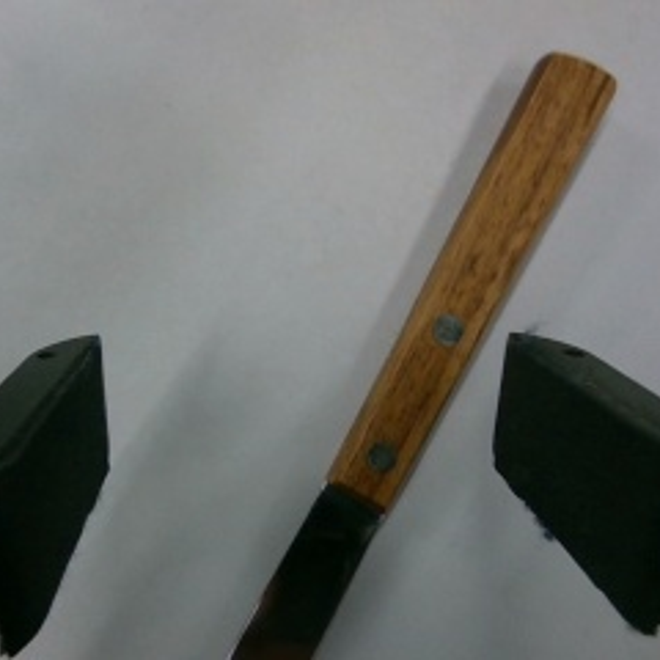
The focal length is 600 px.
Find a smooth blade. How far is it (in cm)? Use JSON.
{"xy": [298, 584], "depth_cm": 11.3}
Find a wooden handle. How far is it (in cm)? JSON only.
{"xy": [471, 281], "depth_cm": 11.7}
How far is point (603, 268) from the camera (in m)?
0.13
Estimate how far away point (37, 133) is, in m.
0.14
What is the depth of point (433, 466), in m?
0.12
